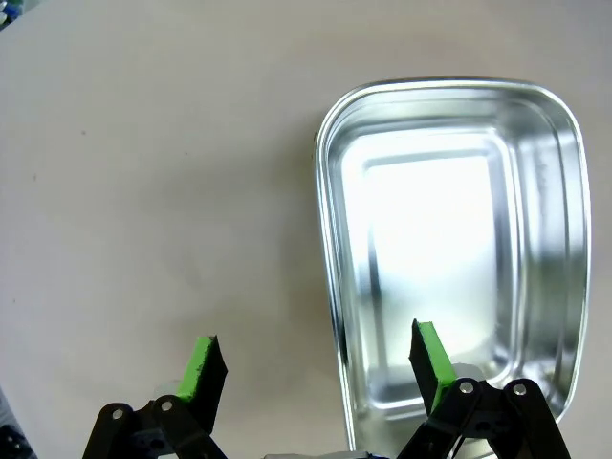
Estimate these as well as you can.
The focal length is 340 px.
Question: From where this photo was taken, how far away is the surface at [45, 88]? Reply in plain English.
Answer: 6.6 inches.

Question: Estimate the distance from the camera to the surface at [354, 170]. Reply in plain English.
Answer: It's 7.1 inches away.

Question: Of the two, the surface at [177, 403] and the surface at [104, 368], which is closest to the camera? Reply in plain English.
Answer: The surface at [177, 403] is closer.

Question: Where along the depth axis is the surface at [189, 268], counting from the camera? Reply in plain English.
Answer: The camera is 7.4 inches from the surface at [189, 268].

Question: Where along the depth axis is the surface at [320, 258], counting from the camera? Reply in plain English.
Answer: Roughly 7.4 inches.

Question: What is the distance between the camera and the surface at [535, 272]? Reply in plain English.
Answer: That's 7.0 inches.

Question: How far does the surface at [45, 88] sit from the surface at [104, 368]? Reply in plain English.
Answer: Looks like 7.8 inches.

